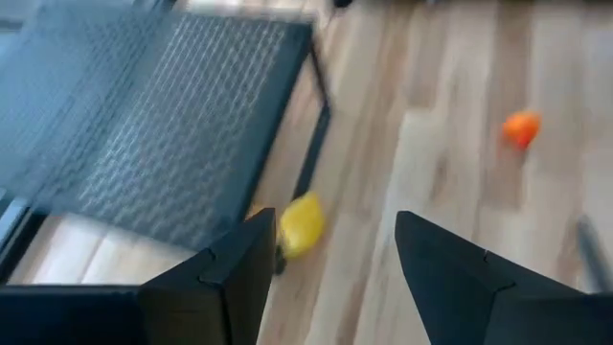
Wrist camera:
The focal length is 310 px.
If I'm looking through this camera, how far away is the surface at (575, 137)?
Around 32.6 centimetres
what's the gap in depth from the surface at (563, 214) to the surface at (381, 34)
Around 12.8 centimetres
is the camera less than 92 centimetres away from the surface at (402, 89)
Yes
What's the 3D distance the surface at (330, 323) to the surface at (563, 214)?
Around 24.9 centimetres
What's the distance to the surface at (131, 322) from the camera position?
Around 3.5 centimetres
